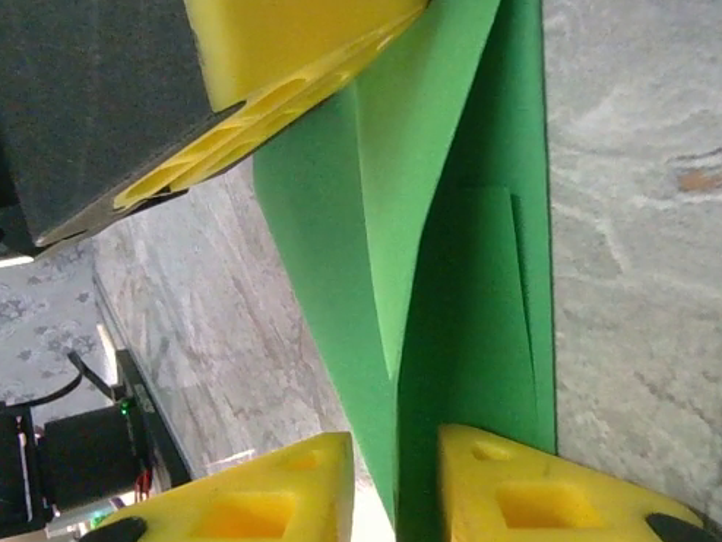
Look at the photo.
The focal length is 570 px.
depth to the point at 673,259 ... 6.4 centimeters
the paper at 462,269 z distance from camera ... 9.2 centimeters
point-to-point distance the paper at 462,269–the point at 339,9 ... 4.3 centimeters
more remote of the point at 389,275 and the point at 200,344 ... the point at 200,344
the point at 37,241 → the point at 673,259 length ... 8.4 centimeters
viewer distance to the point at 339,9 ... 7.6 centimeters
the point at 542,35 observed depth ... 7.4 centimeters
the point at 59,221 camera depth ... 8.1 centimeters
